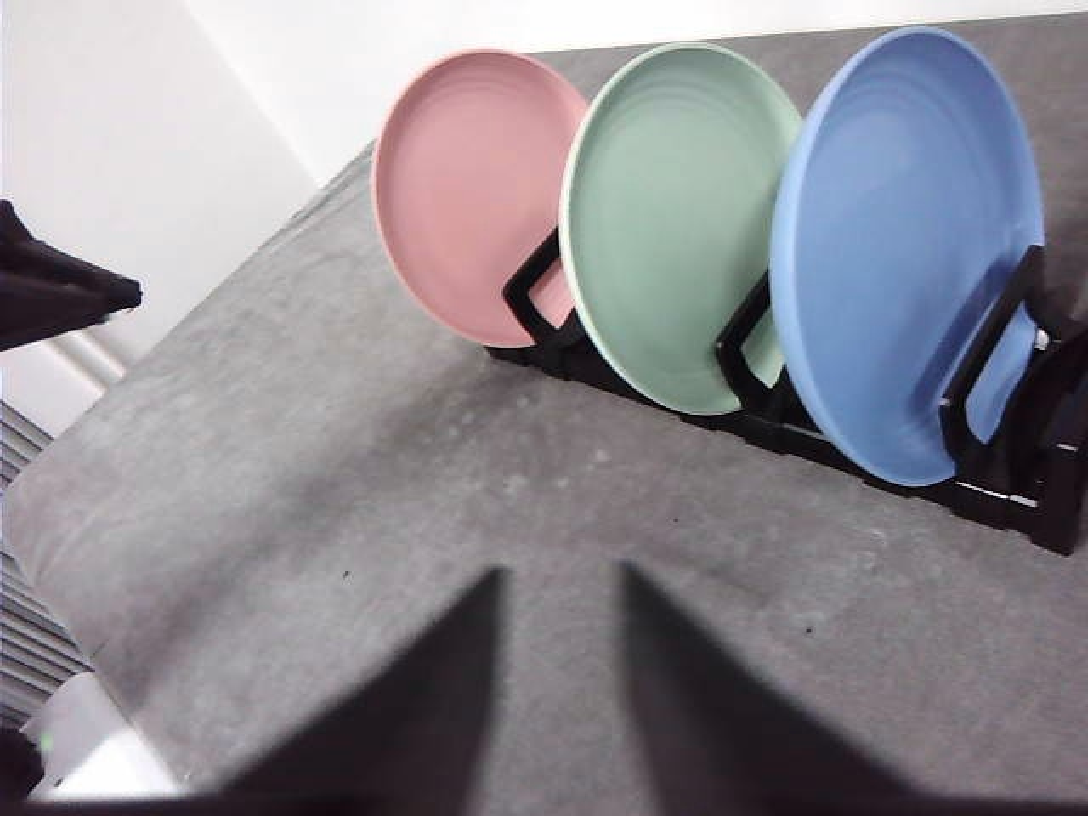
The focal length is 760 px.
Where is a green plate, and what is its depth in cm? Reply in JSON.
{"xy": [680, 221], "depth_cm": 43.3}
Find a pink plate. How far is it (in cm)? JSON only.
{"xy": [478, 179], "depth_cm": 54.5}
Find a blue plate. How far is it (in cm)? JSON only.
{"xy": [901, 247], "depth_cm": 36.3}
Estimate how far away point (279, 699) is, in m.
0.47
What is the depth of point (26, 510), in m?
0.74
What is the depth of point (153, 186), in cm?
142.8
